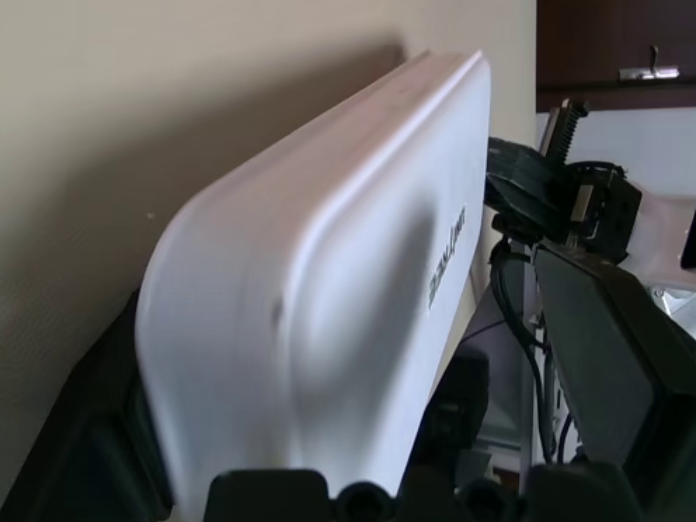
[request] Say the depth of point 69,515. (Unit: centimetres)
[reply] 6.9 cm, roughly.
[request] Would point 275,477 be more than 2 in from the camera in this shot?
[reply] Yep
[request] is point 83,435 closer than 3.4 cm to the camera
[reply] Nope
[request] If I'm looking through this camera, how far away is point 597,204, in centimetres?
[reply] Maybe 27.9 cm.
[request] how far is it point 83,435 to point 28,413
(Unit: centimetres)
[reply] Roughly 2.1 cm.
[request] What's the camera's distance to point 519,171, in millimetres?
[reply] 271 mm, roughly.
